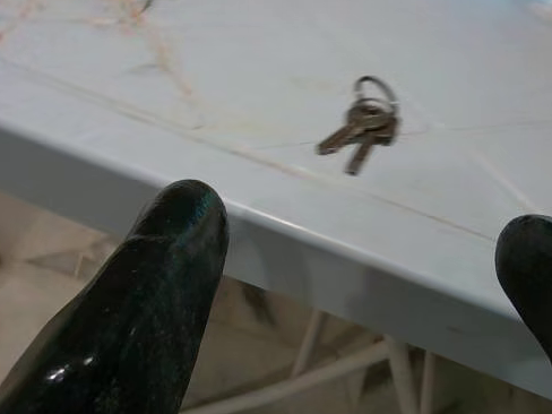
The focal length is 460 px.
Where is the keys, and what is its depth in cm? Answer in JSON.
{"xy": [361, 128], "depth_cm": 22.0}
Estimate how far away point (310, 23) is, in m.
0.297
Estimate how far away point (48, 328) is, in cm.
5.8
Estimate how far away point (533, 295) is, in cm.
9.1
